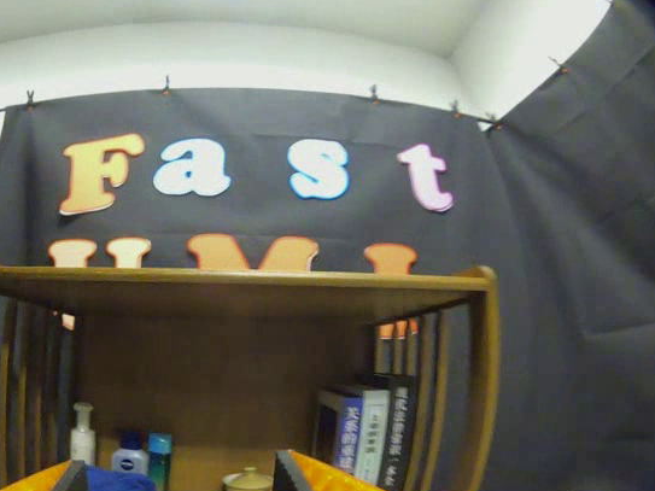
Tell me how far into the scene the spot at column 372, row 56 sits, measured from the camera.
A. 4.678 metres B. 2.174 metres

B.

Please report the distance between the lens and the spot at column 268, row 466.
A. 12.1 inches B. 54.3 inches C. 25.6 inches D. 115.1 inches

C.

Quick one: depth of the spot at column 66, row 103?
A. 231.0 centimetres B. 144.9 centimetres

B.

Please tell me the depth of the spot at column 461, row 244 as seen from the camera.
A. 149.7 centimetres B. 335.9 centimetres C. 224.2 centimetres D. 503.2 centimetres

A.

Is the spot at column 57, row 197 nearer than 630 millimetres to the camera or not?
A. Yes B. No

B.

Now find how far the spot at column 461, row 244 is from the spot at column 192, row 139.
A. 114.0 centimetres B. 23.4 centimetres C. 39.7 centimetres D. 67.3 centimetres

A.

